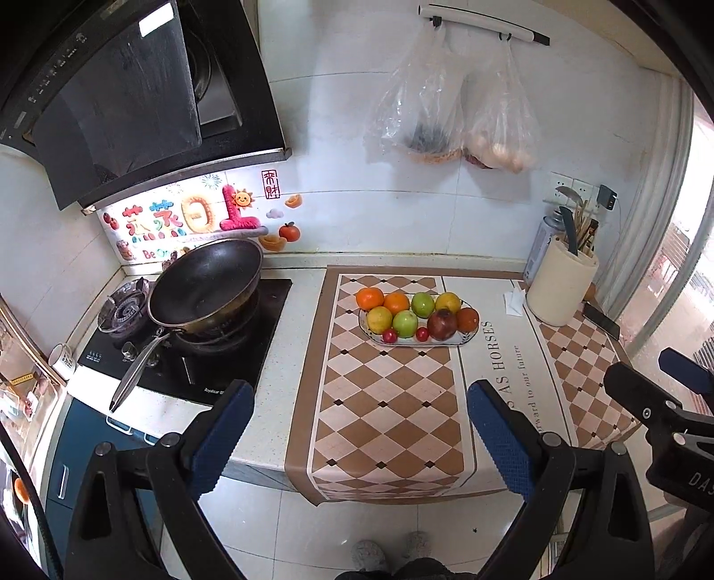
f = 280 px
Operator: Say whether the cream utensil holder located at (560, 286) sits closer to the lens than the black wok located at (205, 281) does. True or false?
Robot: True.
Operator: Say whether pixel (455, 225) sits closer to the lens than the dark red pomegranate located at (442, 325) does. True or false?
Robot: False.
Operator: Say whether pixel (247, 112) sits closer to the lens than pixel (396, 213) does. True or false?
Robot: True.
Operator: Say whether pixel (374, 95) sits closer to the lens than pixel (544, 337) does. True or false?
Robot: True.
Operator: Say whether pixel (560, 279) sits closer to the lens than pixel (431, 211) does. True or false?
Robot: True.
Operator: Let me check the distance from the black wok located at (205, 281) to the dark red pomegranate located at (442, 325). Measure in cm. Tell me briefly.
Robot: Somewhere around 61 centimetres.
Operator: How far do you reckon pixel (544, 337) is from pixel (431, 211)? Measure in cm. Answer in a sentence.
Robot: The distance is about 44 centimetres.
